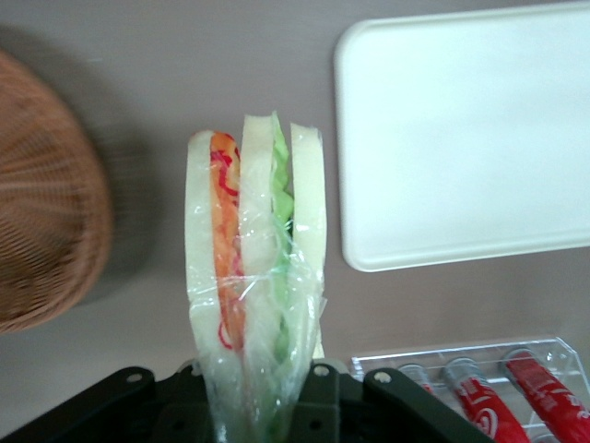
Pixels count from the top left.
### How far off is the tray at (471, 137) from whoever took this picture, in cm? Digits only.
38.4

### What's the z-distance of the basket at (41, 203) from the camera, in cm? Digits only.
35.9

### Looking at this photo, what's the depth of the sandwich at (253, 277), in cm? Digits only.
11.1

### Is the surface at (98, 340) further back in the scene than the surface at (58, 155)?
yes

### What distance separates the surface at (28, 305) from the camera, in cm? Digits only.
37.0

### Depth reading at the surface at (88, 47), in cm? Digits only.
32.2

